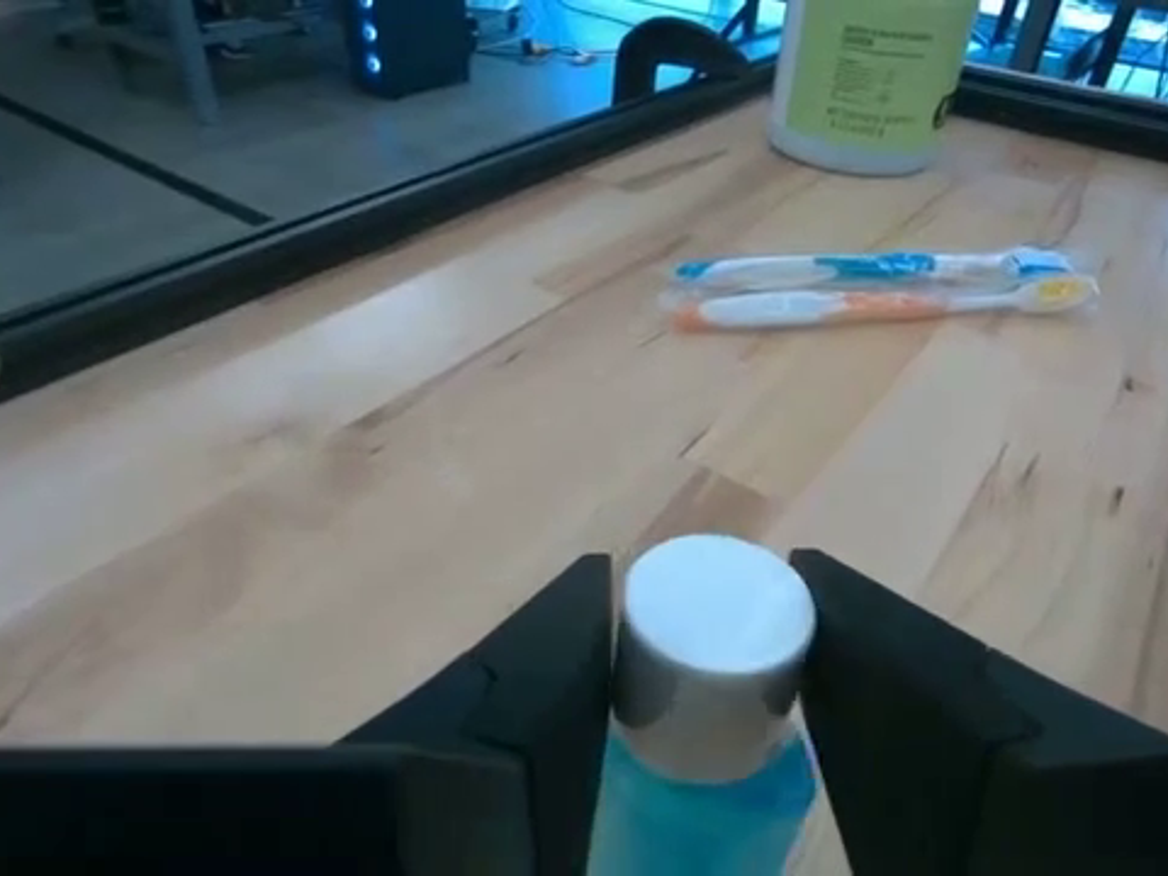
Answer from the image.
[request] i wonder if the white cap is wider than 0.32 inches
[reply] yes
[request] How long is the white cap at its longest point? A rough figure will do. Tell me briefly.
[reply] 1 inch, roughly.
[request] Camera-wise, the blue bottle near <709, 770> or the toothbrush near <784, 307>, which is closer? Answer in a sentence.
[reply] That's the blue bottle.
